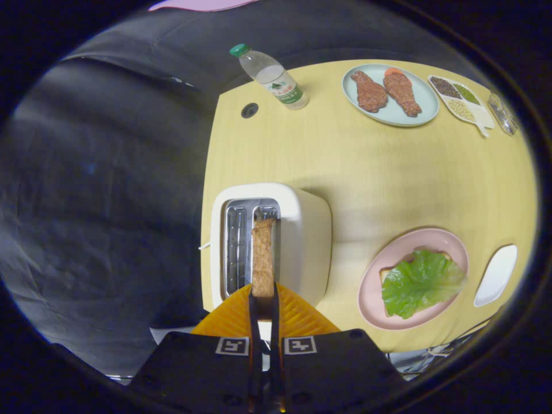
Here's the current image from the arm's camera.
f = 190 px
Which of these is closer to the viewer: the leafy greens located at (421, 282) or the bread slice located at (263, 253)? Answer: The bread slice
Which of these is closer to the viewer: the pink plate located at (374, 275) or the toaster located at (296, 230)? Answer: The toaster
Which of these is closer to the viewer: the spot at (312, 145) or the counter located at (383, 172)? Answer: The counter located at (383, 172)
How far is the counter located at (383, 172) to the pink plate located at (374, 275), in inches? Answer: 7.8 inches
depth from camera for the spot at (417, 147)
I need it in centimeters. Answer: 25.0 centimeters
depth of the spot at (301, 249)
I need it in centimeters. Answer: 17.2 centimeters
